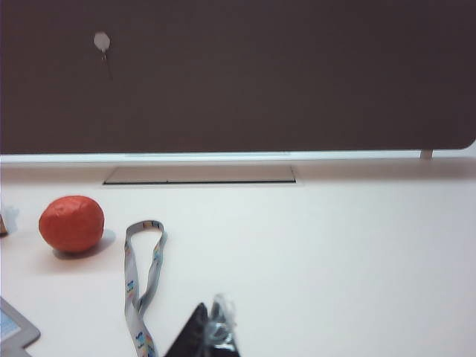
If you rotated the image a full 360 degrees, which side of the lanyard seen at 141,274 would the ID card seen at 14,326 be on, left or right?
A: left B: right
A
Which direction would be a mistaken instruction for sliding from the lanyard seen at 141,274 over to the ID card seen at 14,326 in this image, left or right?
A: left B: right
B
